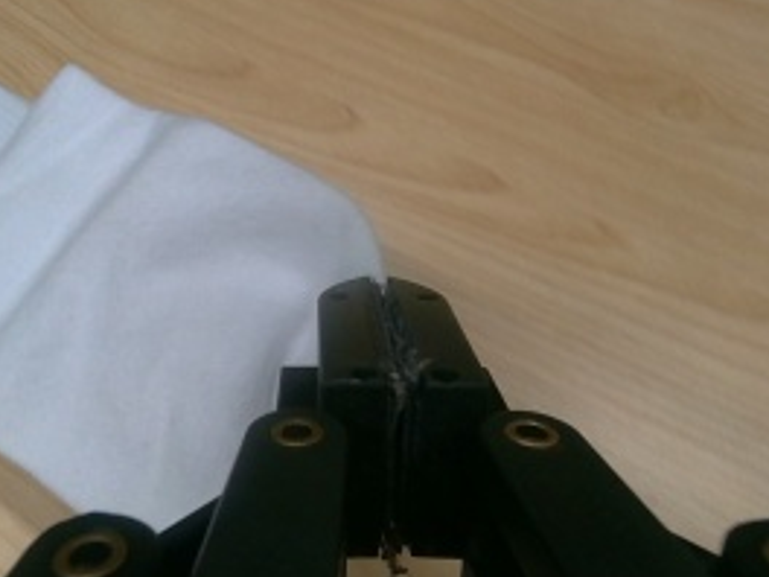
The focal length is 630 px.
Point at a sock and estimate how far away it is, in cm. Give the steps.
Pixel: (94, 316)
Edge pixels: (3, 450), (238, 138)
Apparent size = √((238 − 3)² + (450 − 138)²) = 391 px
True size ≈ 10.4 cm
Distance from the camera = focal length × true size / apparent size = 630 × 10.4 / 391 = 16.8 cm
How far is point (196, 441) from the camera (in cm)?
15.0
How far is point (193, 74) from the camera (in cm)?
21.3
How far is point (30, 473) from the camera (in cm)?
15.9
